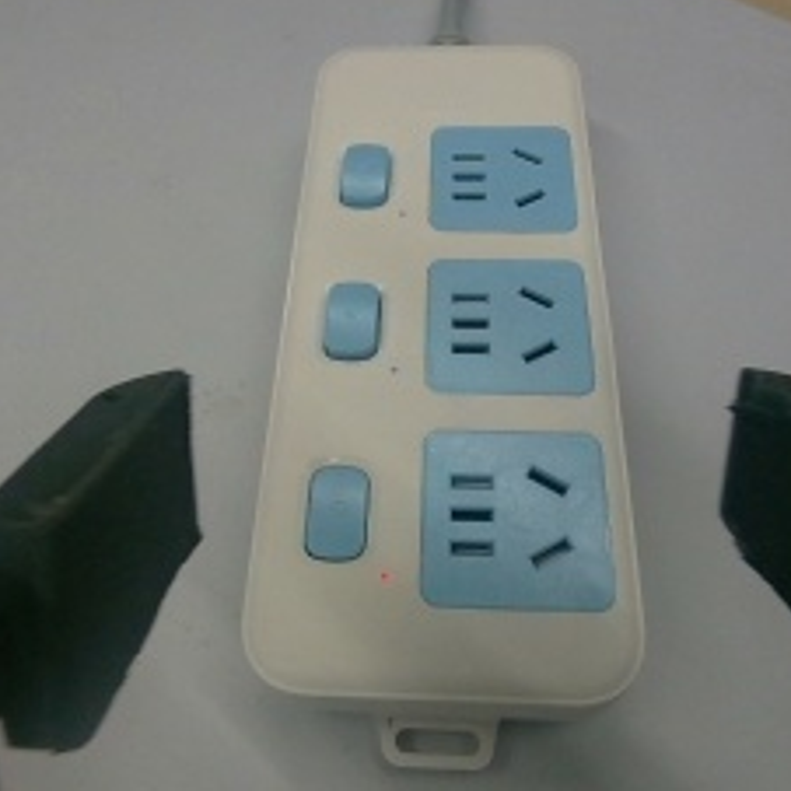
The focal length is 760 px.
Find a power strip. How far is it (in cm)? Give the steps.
Pixel: (449, 372)
Edge pixels: (274, 407), (614, 407)
Span in the image = 614 - 274 = 340 px
Physical span: about 6.7 cm
Depth = focal length * physical span / span in the image = 760 * 6.7 / 340 = 15.0 cm
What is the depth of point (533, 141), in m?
0.186
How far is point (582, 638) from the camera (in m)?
0.129
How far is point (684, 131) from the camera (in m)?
0.230
